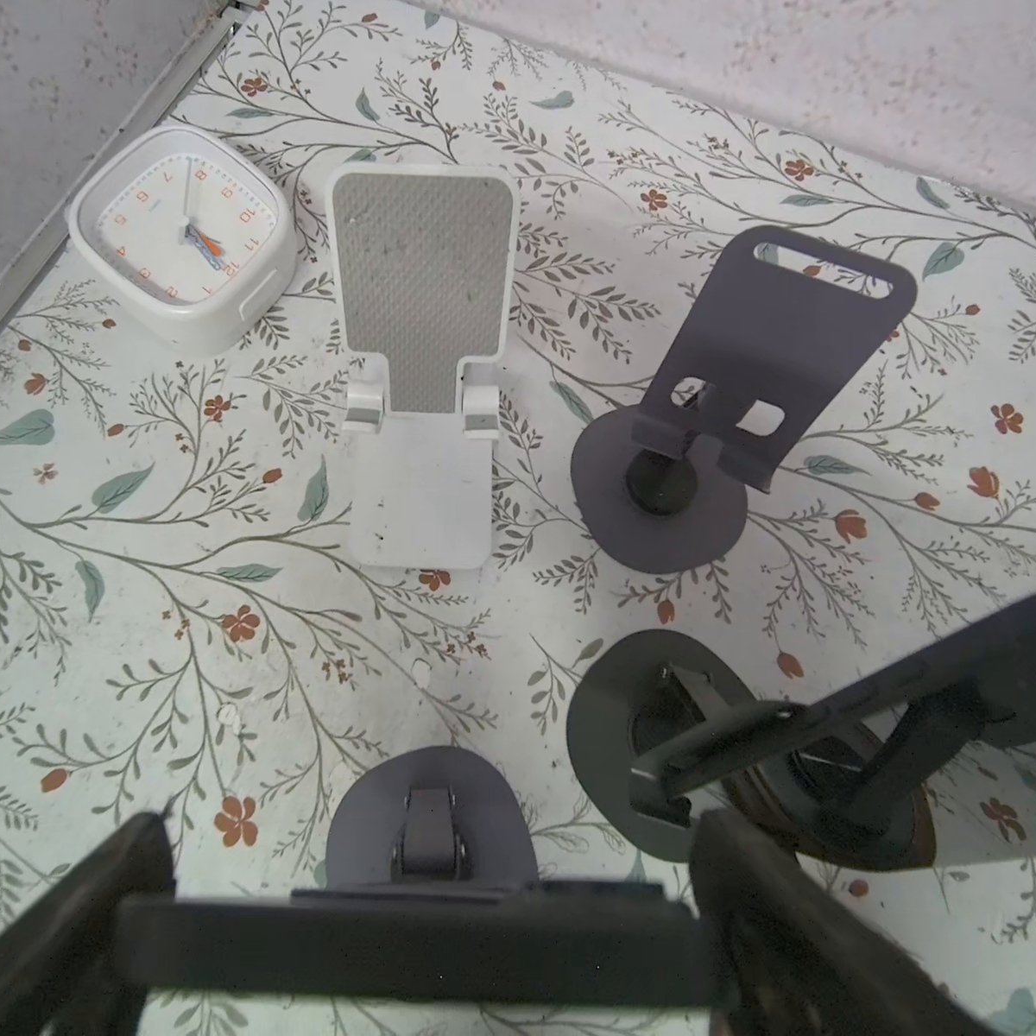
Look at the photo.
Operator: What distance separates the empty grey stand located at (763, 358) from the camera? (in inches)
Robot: 7.9 in.
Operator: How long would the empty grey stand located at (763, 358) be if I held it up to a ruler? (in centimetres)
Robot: Roughly 14.2 cm.
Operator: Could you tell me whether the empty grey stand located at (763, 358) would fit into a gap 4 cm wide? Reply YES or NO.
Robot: NO
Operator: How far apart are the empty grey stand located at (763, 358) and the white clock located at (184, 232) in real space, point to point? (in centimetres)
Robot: I'd say 26.7 cm.
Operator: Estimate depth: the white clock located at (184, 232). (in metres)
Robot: 0.287 m.
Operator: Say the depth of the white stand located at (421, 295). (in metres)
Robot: Close to 0.213 m.
